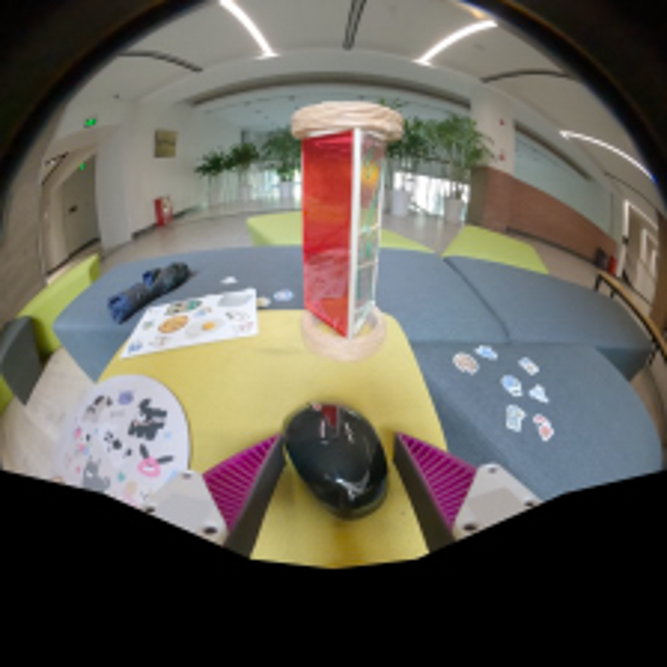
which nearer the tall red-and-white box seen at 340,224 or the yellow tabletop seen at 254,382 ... tall red-and-white box
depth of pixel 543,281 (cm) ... 70.3
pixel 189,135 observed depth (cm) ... 389.1
